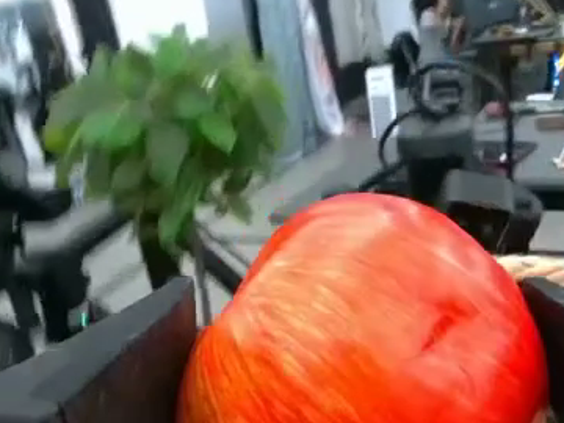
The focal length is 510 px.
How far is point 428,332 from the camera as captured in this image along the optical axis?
8.2cm

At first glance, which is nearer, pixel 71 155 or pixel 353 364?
pixel 353 364

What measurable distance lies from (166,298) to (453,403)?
0.173 ft

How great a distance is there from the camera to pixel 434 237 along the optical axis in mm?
94

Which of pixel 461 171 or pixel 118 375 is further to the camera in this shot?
pixel 461 171

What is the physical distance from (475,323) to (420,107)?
34.8 centimetres

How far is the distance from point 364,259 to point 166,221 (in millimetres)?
362

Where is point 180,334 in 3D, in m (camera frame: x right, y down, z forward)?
(-0.018, 0.023, 0.096)

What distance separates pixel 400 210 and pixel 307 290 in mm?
26

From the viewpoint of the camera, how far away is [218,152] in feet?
1.315

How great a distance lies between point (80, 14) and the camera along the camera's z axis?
50.8 centimetres

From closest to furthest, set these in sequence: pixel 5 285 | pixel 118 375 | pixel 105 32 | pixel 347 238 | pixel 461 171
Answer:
pixel 118 375 < pixel 347 238 < pixel 461 171 < pixel 105 32 < pixel 5 285

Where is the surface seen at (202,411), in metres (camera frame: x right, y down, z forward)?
(-0.013, 0.033, 0.084)

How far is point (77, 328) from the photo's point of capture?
0.814 meters

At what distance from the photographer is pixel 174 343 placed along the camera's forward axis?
3.65 inches

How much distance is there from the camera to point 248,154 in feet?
1.348

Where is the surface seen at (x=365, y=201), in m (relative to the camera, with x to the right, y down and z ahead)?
(0.017, -0.002, 0.104)

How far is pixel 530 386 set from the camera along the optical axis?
3.25 inches

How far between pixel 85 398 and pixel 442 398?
0.052 m

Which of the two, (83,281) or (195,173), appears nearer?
(195,173)

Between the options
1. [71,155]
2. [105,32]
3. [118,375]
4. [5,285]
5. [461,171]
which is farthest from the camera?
[5,285]

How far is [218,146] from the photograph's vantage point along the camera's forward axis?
1.268 feet

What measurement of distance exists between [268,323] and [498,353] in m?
0.039
